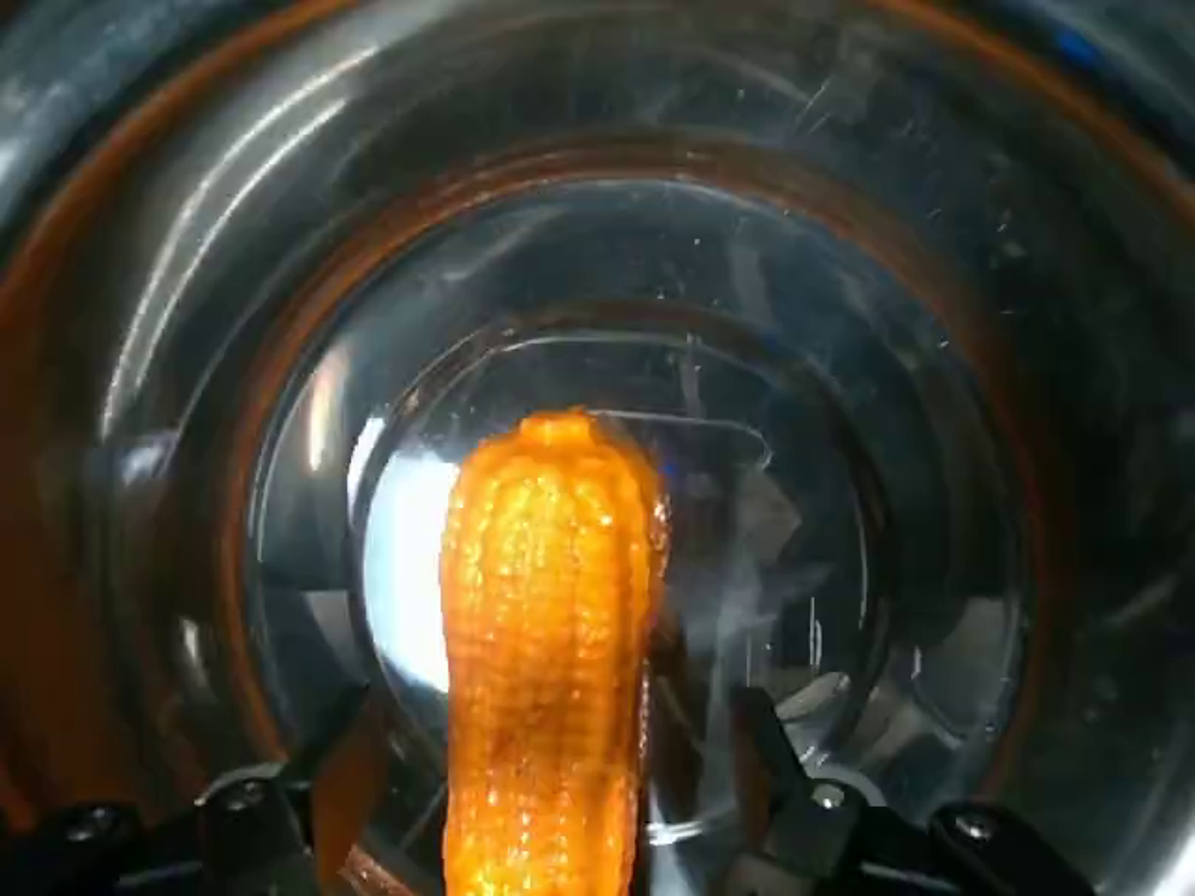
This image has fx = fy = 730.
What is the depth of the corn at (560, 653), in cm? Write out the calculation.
Actual size ≈ 3.8 cm
Opposite edges: (449, 653), (645, 653)
Size in pixels = 645 − 449 = 196 px
Depth = focal length × actual size / size in pixels = 730 × 3.8 / 196 = 14.2 cm
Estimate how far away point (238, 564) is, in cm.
18.1
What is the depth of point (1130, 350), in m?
0.141
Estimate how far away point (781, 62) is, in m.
0.148
